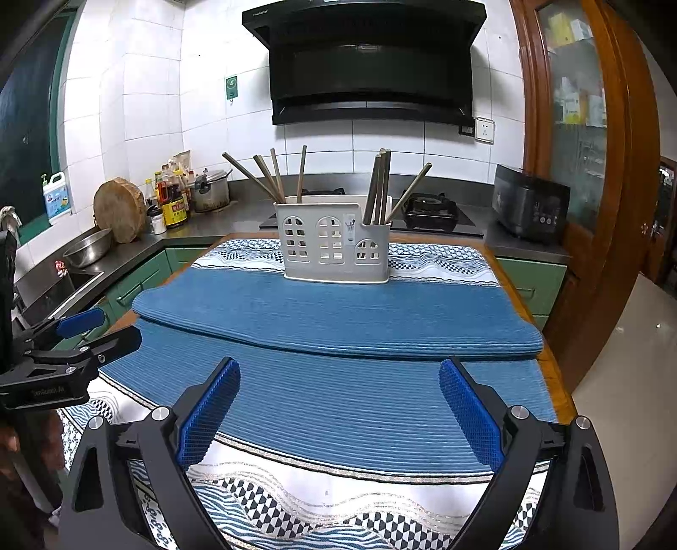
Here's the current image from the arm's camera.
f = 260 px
How far into the scene is point 412,458, counting from the camera?
A) 0.810 meters B) 0.198 meters C) 1.640 meters D) 0.400 meters
-> B) 0.198 meters
Is point 533,125 in front of the white plastic utensil holder at 337,243, as seen from the camera?
A) No B) Yes
-> A) No
How far off is the folded blue ribbed mat at 339,313 from the white plastic utensil holder at 337,243?
A) 0.078 meters B) 0.117 meters
-> B) 0.117 meters
I'd like to know which is nearer the camera: point 334,68 or the folded blue ribbed mat at 339,313.
A) the folded blue ribbed mat at 339,313 B) point 334,68
-> A) the folded blue ribbed mat at 339,313
Depth estimate for point 206,264, please.
A) 0.282 meters B) 1.118 meters C) 0.561 meters
-> C) 0.561 meters
How far is point 224,447 from where the picture was taken?
A) 0.210 meters B) 0.142 meters
-> A) 0.210 meters
Along the viewing direction, how far away is point 116,318?
A) 0.399 meters B) 0.656 meters
-> B) 0.656 meters
what depth is point 293,334 at
A) 0.107 meters B) 0.349 meters C) 0.193 meters
-> B) 0.349 meters
